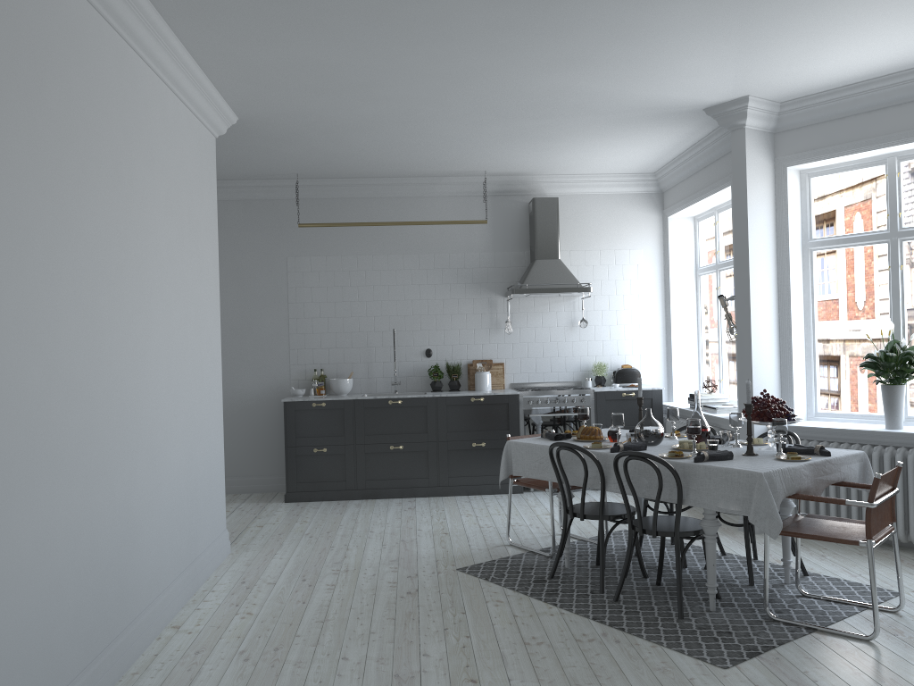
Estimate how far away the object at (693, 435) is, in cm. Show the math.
Edges: (693, 418), (693, 455)
Real span: about 22.2 cm
Apparent span = 455 - 418 = 37 px
Focal length: about 790 px
Depth = focal length * real span / apparent span = 790 * 22.2 / 37 = 474.0 cm
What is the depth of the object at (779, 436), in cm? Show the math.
Edges: (779, 417), (781, 459)
Real span: about 23.6 cm
Apparent span = sqrt((781 - 779)^2 + (459 - 417)^2) = 42 px
Depth = focal length * real span / apparent span = 790 * 23.6 / 42 = 443.9 cm
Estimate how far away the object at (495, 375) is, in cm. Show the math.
Edges: (467, 375), (504, 375)
Real span: about 41.0 cm
Apparent span = 504 - 467 = 37 px
Depth = focal length * real span / apparent span = 790 * 41.0 / 37 = 875.4 cm
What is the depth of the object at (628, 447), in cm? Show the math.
Edges: (610, 448), (647, 446)
Real span: about 23.1 cm
Apparent span = sqrt((647 - 610)^2 + (448 - 446)^2) = 37 px
Depth = focal length * real span / apparent span = 790 * 23.1 / 37 = 493.2 cm
